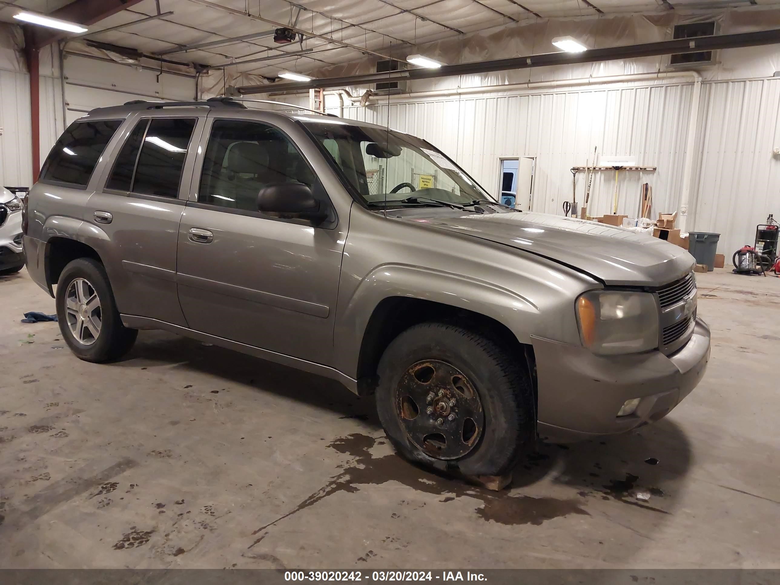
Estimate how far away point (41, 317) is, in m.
5.03
